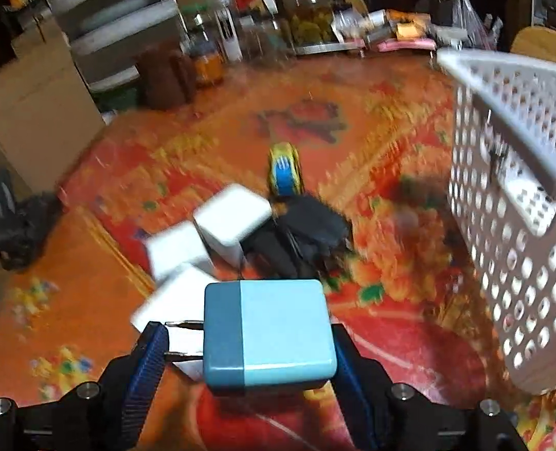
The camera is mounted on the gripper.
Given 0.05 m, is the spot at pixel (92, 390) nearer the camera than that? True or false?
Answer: false
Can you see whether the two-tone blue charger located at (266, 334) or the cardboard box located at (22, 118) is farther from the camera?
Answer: cardboard box
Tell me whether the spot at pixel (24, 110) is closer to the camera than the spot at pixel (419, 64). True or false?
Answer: true
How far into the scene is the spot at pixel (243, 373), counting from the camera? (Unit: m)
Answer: 0.095
